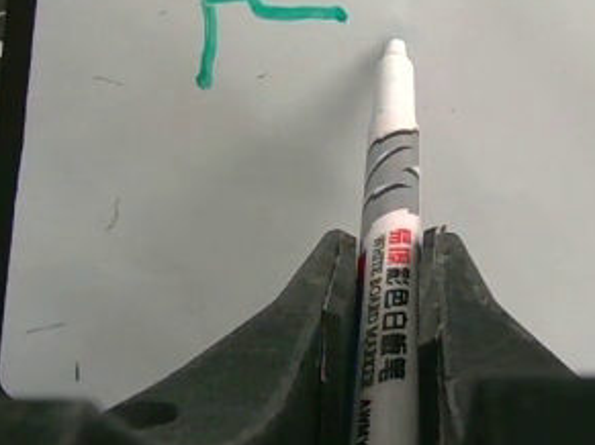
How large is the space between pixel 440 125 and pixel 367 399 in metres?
0.101

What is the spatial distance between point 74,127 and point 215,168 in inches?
1.31

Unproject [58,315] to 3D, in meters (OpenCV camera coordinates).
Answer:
(-0.062, 0.024, 0.251)

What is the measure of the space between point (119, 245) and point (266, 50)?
68 millimetres

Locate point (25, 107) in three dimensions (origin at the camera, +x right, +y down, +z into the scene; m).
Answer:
(-0.061, -0.027, 0.213)

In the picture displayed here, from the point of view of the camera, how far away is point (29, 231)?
234mm

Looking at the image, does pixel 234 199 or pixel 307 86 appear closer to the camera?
pixel 307 86

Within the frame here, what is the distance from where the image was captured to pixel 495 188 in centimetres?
21.5

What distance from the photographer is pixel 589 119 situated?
202 mm

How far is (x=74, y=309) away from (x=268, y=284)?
0.052 metres

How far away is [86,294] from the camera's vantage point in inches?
9.68

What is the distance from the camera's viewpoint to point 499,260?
22.6cm

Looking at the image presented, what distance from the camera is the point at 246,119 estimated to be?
8.22 inches

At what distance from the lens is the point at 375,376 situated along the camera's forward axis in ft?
0.400

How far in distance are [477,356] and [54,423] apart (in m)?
0.059

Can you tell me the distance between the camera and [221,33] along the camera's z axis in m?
0.196

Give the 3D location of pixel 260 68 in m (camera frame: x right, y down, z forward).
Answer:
(-0.008, -0.035, 0.201)

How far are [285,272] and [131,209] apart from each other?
0.042 metres

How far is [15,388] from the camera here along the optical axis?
27.1cm
